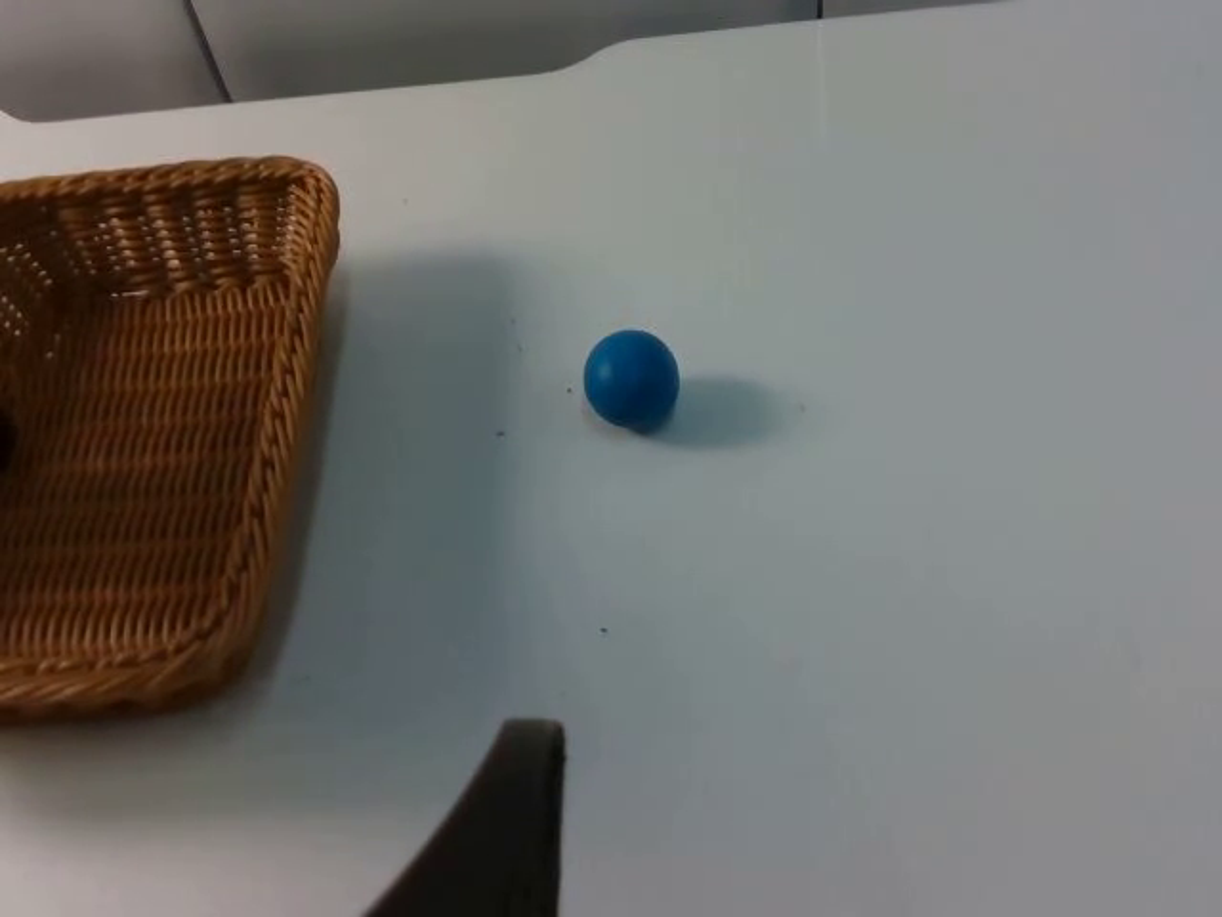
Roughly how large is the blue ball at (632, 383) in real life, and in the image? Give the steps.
True size ≈ 4.2 cm
Endpoints: (632, 331), (632, 428)
Apparent size = 428 − 331 = 97 px
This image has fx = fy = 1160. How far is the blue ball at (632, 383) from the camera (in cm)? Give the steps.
Distance = focal length × true size / apparent size = 1160 × 4.2 / 97 = 50.2 cm
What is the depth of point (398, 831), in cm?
41.8
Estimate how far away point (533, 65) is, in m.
0.766
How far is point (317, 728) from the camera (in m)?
0.450
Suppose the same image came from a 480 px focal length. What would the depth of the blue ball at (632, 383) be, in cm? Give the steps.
Distance = focal length × true size / apparent size = 480 × 4.2 / 97 = 20.8 cm
